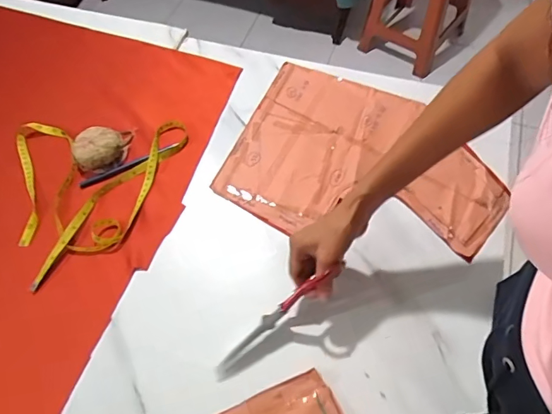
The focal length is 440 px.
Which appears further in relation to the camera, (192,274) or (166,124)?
(166,124)

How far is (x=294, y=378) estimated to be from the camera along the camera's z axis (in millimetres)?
526

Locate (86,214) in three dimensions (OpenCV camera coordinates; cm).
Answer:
(-27.4, 1.1, 63.7)

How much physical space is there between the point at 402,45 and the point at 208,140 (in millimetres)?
1384

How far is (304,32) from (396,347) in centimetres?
169.3

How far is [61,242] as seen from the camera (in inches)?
24.08

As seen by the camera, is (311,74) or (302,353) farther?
(311,74)

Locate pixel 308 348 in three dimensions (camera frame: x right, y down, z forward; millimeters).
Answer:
(40, 175, 542)

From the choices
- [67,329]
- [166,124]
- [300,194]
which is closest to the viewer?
[67,329]

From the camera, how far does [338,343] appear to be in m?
0.545

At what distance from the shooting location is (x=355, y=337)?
1.805ft

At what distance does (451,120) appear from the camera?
454 millimetres

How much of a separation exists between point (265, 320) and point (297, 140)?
30.3cm

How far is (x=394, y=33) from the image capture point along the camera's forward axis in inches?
71.33

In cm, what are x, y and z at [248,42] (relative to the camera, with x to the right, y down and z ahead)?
(-12.8, -76.6, 204.3)

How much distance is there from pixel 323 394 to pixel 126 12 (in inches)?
83.11

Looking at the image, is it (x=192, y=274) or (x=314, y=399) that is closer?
(x=314, y=399)

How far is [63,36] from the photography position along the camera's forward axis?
33.71 inches

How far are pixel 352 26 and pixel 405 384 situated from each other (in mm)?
1649

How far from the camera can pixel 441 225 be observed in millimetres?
622

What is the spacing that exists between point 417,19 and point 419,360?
1841 mm

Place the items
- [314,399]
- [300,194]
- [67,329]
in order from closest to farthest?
[314,399] → [67,329] → [300,194]

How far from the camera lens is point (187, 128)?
0.726m
